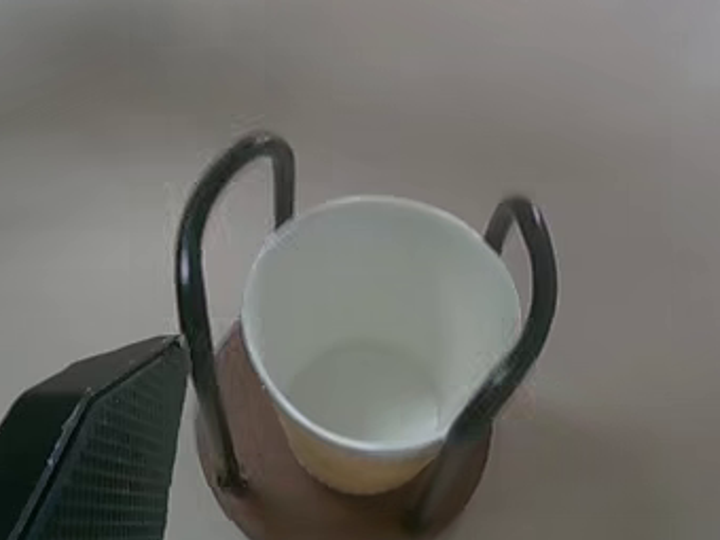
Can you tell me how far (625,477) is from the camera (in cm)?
29.7

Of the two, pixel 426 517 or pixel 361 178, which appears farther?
pixel 361 178

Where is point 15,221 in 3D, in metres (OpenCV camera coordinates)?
(-0.133, -0.019, 0.328)

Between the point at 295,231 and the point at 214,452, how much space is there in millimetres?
86

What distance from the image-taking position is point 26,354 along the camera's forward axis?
0.304m

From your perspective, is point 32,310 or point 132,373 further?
point 32,310

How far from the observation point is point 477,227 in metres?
0.341

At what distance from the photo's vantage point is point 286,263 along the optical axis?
0.757ft

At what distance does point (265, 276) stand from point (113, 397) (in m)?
0.145

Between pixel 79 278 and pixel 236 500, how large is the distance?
0.106 meters

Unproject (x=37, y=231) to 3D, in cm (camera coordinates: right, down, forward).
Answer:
(-12.4, -1.5, 32.7)

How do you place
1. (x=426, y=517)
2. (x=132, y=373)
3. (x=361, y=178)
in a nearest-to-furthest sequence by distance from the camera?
(x=132, y=373) → (x=426, y=517) → (x=361, y=178)

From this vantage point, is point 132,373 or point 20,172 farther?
point 20,172

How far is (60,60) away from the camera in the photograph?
0.365 meters

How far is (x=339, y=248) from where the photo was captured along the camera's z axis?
0.780 ft

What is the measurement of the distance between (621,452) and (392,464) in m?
0.114

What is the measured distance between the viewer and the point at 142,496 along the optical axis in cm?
8.6

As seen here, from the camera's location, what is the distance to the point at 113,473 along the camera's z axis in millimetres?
78

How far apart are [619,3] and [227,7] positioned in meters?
0.191

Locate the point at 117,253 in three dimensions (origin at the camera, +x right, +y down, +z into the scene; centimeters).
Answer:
(-9.3, -0.6, 32.5)

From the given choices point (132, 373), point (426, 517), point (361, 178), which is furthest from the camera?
point (361, 178)

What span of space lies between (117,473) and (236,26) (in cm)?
33.0

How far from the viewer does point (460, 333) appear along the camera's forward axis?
0.802ft
